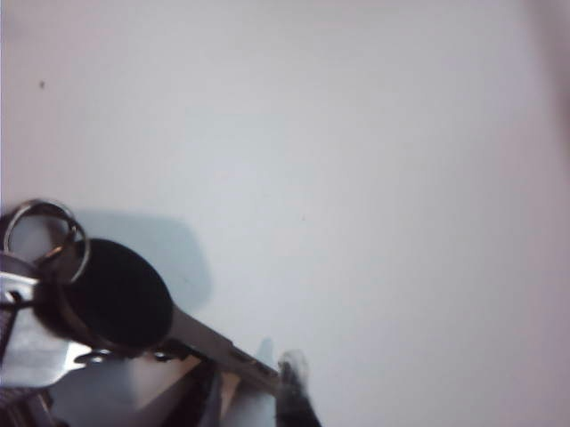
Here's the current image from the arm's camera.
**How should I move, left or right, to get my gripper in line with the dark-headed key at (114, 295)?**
left

